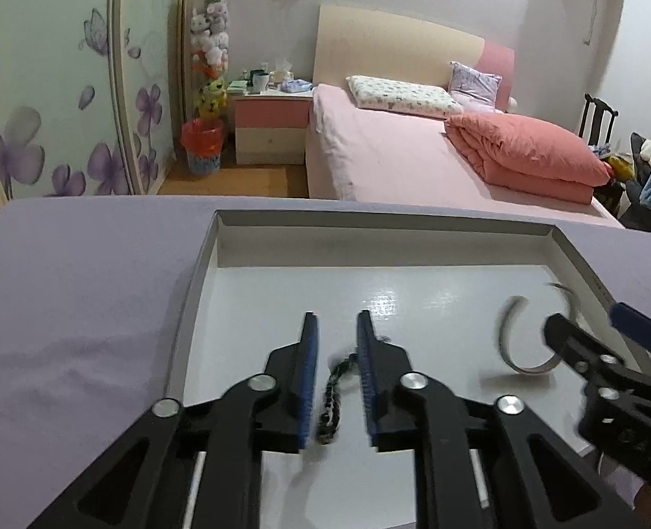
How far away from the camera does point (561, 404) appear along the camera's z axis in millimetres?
158

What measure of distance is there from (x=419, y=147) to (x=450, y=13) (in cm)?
130.7

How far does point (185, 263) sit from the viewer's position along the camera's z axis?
0.740 ft

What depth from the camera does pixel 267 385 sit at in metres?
0.074

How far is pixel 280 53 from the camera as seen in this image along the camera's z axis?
166.8 centimetres

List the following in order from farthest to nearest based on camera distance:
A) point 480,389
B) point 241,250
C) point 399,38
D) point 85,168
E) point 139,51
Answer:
1. point 399,38
2. point 139,51
3. point 85,168
4. point 241,250
5. point 480,389

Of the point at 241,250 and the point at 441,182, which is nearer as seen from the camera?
the point at 241,250

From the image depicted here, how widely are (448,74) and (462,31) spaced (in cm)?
37.2

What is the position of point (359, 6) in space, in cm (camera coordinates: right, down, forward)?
(19.7, -160.7, 148.7)

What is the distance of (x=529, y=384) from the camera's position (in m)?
0.172

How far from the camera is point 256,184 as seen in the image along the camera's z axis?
1709 millimetres

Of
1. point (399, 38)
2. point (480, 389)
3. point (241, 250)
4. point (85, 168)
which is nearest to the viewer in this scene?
point (480, 389)

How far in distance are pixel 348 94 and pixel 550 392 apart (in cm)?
187.8

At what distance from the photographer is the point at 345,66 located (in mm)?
1715

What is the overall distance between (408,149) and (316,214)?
111.0 cm

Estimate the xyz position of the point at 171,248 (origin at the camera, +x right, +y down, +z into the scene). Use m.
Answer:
(-0.125, -0.011, 0.235)

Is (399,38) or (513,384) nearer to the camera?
(513,384)

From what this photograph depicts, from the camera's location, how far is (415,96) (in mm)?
1549

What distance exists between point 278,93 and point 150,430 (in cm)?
184.5

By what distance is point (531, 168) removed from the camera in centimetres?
97.9

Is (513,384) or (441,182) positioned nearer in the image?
(513,384)

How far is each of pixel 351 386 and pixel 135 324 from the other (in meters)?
0.143

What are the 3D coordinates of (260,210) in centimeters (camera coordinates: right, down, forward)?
(-4.9, -4.0, 23.2)
